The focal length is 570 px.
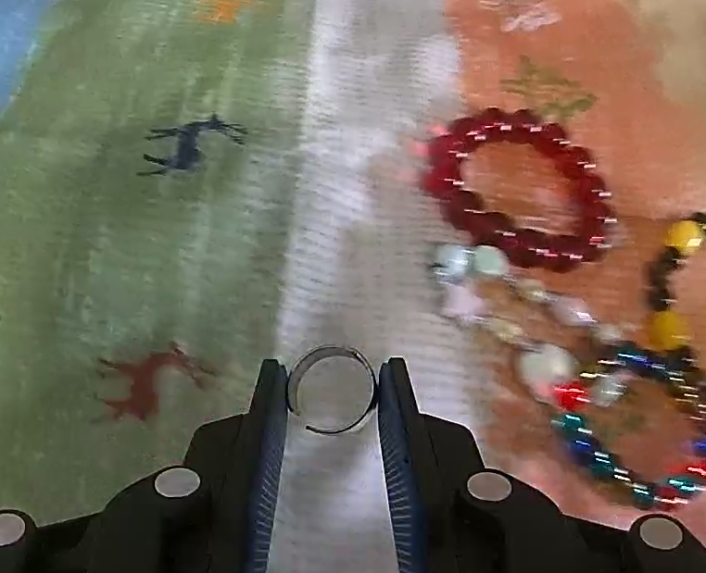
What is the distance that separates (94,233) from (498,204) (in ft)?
0.46

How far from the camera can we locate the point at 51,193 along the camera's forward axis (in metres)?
0.17

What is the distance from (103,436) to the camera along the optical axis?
14.2 centimetres

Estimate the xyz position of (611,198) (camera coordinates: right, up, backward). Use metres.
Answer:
(0.103, 0.033, -0.209)

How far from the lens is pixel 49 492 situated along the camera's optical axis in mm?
132

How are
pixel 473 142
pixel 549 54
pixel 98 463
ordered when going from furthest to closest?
pixel 549 54 → pixel 473 142 → pixel 98 463

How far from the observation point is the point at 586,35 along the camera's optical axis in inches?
10.00

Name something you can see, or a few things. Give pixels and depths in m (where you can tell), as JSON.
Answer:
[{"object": "thin silver ring", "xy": [332, 392]}, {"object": "pale charm bracelet", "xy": [492, 297]}, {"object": "striped cloth", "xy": [137, 232], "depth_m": 0.170}, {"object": "multicoloured bead bracelet", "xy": [636, 425]}, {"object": "red bead bracelet", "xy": [522, 192]}]

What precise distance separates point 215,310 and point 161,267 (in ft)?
0.07

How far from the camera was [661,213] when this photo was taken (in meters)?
0.21

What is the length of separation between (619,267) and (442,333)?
7.8 cm

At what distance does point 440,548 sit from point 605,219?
16.3cm

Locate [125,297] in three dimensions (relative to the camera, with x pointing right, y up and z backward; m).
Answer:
(-0.068, -0.004, -0.161)

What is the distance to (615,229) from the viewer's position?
0.20 m

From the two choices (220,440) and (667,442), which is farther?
(667,442)

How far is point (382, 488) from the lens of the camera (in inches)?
5.84

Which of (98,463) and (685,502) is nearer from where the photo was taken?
(98,463)

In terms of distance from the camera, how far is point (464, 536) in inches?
2.89
